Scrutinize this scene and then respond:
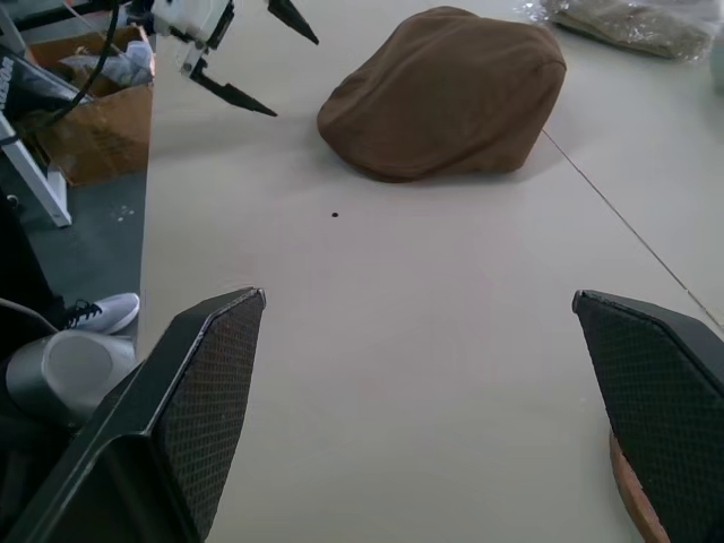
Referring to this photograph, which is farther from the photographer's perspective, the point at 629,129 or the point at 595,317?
the point at 629,129

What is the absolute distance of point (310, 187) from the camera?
387 millimetres

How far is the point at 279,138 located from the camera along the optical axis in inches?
16.91

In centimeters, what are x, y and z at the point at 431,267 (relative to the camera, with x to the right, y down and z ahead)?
(5.5, -0.3, 32.8)

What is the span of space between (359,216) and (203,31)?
7.65 inches

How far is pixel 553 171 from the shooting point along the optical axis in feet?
1.270

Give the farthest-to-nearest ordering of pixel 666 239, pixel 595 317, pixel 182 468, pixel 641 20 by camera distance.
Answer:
pixel 641 20
pixel 666 239
pixel 595 317
pixel 182 468

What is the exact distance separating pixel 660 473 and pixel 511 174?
34.5cm

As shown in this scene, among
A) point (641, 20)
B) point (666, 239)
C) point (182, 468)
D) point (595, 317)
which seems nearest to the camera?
point (182, 468)

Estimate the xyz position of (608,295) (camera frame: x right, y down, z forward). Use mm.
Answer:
(53, 5, 94)

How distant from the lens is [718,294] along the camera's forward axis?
306mm

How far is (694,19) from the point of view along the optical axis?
1.649 feet

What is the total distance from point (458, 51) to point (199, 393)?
1.224 feet

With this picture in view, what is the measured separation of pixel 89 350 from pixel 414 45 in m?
0.412

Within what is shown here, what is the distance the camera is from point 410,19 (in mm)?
417

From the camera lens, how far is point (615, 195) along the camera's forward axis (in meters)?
0.368

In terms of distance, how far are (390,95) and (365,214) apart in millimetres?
108

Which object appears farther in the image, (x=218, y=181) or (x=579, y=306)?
(x=218, y=181)

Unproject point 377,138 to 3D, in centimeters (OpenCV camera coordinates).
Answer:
(1.9, -11.6, 39.1)

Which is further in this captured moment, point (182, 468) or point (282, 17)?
point (282, 17)

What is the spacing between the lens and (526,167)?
392 mm

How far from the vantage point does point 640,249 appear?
332 millimetres

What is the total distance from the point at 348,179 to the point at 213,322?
1.086 feet
